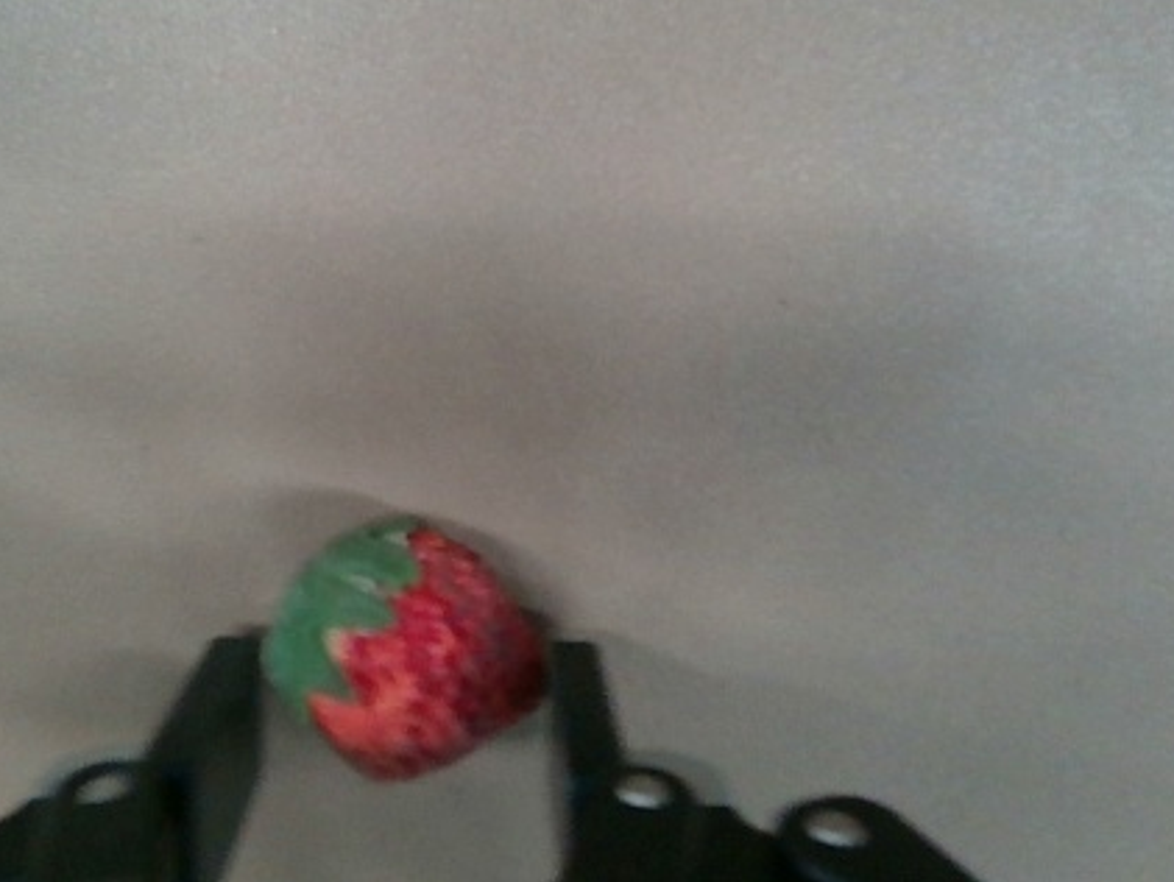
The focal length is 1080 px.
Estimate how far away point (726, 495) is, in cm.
15.9
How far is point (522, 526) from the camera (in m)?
0.16
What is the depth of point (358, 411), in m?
0.15
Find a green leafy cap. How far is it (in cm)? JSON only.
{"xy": [319, 612], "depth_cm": 14.6}
